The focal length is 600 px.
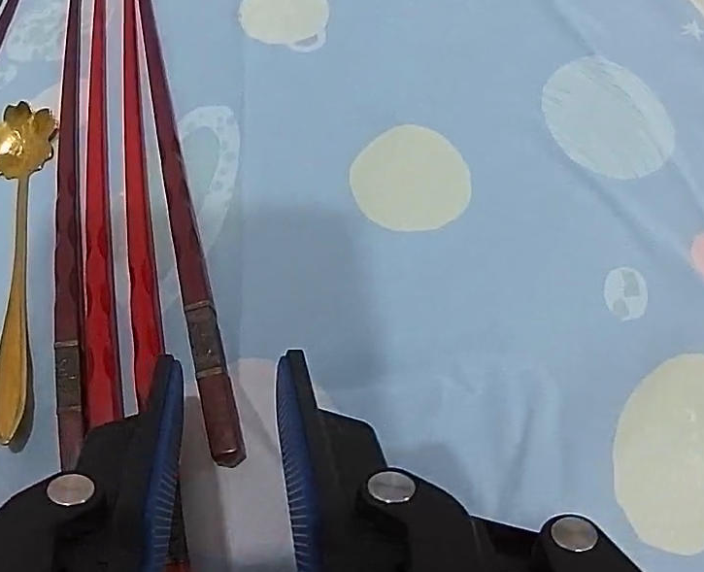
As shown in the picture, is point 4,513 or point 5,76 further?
point 5,76

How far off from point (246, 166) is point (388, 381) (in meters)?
0.076

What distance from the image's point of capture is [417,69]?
18.7 cm

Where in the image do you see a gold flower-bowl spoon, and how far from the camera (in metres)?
(17, 252), 0.161 metres

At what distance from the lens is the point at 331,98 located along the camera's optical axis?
0.183 m

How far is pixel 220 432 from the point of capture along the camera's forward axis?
13.3 cm

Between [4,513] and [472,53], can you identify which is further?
[472,53]

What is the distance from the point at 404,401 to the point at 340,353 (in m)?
0.019

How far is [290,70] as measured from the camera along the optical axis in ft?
0.622

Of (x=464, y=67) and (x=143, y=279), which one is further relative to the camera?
(x=464, y=67)

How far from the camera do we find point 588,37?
0.192 metres

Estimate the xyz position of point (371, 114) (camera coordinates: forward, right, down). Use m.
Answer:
(0.179, 0.007, -0.052)

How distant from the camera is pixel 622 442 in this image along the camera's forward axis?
0.129m

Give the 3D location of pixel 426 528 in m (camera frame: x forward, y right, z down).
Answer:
(0.075, 0.011, 0.032)

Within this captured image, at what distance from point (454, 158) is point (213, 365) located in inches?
3.47

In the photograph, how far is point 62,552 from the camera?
6.5 centimetres

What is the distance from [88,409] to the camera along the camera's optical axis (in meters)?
0.135

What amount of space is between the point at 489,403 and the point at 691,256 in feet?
0.241
